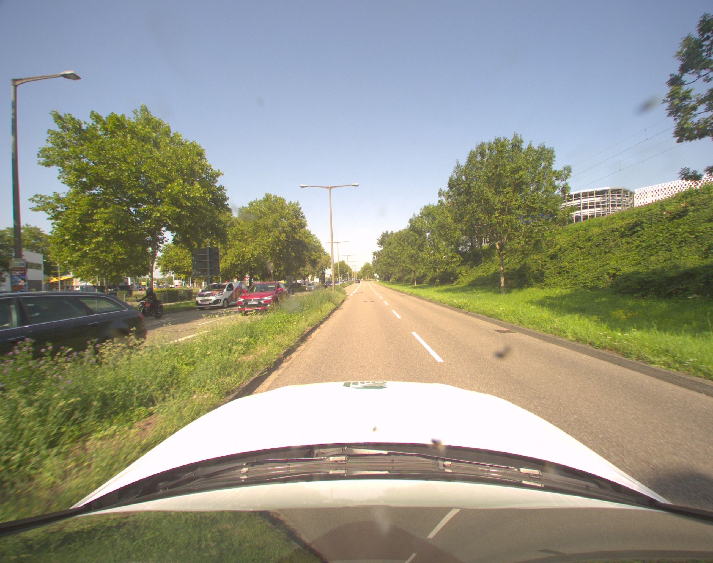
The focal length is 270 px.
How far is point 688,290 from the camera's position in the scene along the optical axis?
874 centimetres

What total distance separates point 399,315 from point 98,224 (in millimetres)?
17608

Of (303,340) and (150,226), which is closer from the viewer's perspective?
(303,340)

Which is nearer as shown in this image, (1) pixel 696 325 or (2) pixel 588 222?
(1) pixel 696 325

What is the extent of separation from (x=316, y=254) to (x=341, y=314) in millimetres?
45403

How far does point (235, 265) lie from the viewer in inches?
1669

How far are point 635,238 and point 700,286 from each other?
8.01 m

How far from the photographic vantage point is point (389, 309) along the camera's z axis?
14.4 meters

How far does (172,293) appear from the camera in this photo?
3064cm

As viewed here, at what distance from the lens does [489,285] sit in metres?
23.5

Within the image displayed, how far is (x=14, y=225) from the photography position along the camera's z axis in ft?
34.6

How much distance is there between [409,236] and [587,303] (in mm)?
23208

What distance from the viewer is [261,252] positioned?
36.7 metres

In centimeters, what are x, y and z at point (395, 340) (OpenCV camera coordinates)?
(87, 154, 691)

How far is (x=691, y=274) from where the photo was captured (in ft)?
29.1

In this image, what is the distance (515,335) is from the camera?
7.22 m

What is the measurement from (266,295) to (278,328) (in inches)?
259

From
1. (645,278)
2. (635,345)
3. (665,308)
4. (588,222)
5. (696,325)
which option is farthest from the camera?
(588,222)

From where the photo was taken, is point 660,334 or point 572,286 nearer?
point 660,334

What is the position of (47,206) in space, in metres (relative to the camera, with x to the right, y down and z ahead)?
(-16.94, -3.92, 14.39)

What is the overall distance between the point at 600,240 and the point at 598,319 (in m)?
13.3

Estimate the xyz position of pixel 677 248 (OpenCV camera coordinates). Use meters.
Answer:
(14.02, -1.39, 11.82)

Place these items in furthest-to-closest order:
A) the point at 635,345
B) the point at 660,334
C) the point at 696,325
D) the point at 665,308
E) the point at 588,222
the point at 588,222 > the point at 665,308 > the point at 696,325 > the point at 660,334 > the point at 635,345
